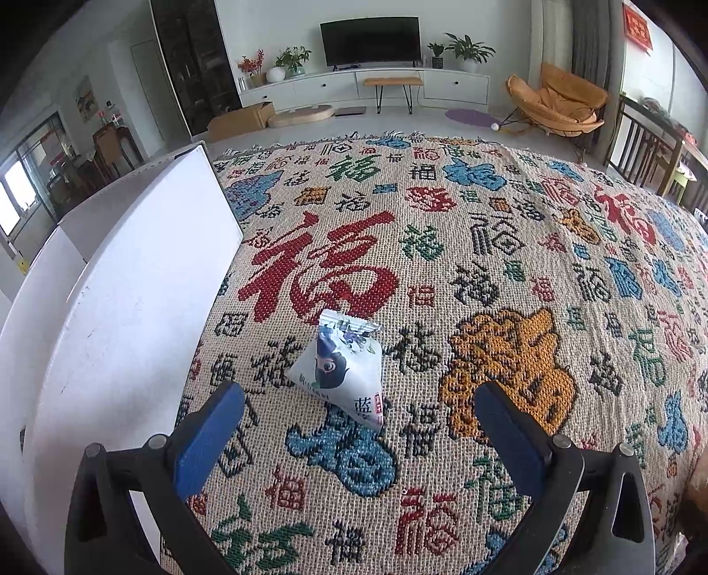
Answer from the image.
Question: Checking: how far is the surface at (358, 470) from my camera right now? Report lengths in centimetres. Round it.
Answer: 12

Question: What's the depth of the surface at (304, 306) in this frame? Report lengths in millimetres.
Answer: 178

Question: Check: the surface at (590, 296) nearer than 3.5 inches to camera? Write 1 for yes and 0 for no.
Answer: 0

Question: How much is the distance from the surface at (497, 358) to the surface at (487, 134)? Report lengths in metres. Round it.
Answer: 1.97

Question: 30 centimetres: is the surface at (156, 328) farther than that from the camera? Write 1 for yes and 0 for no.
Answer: 0

